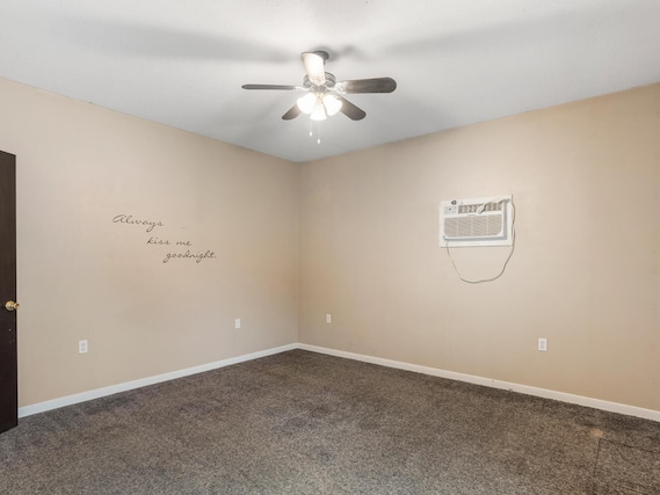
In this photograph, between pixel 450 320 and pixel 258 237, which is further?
pixel 258 237

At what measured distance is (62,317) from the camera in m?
2.99

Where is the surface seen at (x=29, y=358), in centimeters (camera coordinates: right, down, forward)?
(-229, 85, 281)

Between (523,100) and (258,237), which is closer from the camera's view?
(523,100)

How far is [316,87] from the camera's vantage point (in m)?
2.49

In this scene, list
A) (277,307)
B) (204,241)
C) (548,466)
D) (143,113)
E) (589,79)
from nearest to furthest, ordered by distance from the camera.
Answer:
(548,466)
(589,79)
(143,113)
(204,241)
(277,307)

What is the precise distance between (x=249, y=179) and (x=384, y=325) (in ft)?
7.68

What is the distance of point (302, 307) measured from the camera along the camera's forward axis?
512 centimetres

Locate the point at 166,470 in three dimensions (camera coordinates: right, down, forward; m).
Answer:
(-0.92, 1.26, 2.11)

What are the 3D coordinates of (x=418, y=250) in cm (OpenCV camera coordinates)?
(94, 4, 412)

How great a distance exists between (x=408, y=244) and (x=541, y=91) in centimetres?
183

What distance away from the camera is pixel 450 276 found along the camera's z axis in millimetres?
3884

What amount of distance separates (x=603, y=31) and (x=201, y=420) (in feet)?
11.9

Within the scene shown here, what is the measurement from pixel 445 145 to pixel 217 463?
3.44 meters

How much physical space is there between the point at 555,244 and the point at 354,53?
2318 mm

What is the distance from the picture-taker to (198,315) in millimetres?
3980

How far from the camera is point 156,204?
3.66 m

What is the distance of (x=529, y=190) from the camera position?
346 centimetres

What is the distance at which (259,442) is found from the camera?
2444mm

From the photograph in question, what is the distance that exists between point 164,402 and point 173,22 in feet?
9.13

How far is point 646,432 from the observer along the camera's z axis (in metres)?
2.68

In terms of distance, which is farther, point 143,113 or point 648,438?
point 143,113

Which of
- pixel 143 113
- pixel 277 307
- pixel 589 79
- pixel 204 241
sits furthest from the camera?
pixel 277 307
